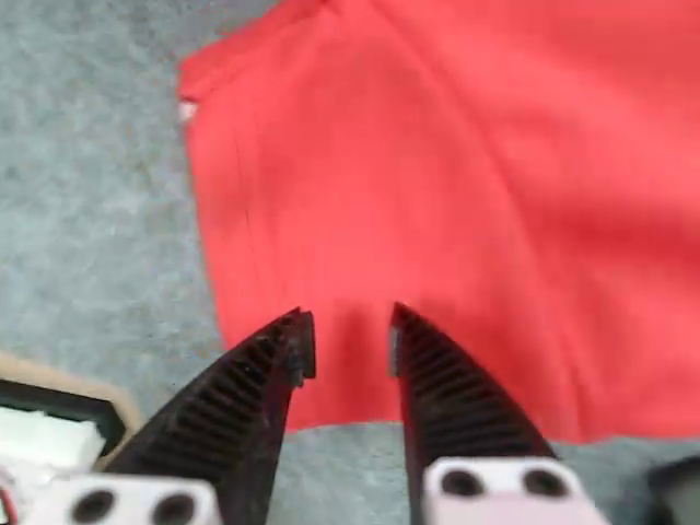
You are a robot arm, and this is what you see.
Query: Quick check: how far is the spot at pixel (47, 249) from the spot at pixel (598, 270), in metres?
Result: ~0.156 m
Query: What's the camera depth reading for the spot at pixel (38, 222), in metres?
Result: ~0.135 m
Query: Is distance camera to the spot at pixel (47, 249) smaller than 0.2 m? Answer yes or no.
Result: yes
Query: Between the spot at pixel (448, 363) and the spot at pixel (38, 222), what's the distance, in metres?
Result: ~0.114 m
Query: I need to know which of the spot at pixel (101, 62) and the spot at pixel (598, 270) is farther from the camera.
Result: the spot at pixel (598, 270)
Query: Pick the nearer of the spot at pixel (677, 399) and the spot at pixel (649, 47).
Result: the spot at pixel (649, 47)
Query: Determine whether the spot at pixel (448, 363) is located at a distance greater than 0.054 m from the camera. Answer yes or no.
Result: yes
